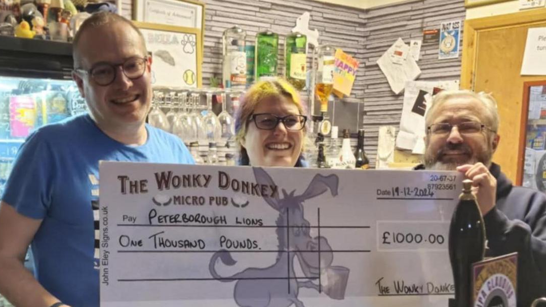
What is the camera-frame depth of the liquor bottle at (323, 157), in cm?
341.9
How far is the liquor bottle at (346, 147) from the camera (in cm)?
358.8
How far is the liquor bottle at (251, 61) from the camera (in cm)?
342.8
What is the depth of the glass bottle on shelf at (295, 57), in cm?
352.9
